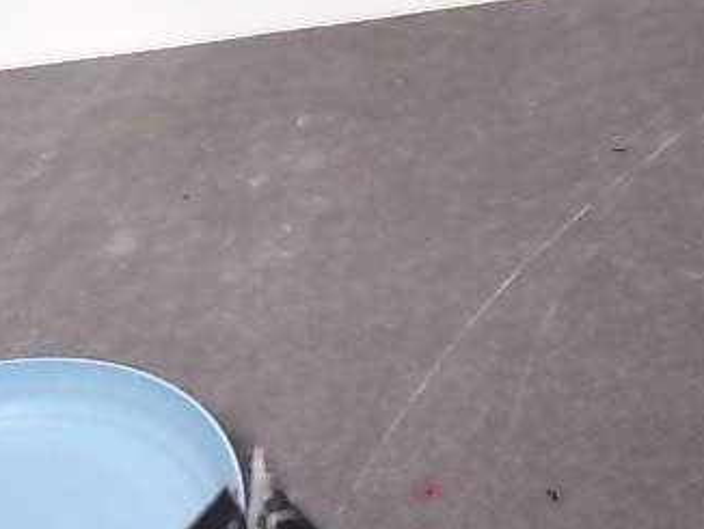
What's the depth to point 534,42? 657 mm.
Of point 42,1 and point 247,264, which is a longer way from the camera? Farther: point 42,1
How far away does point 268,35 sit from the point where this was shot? About 766 mm from the camera.
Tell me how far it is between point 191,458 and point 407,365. I'd say 93 mm.
